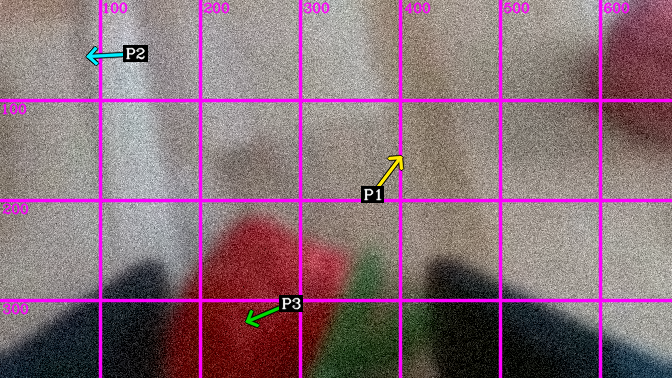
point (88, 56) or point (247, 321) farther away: point (88, 56)
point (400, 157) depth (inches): 4.8
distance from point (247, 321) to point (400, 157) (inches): 1.9
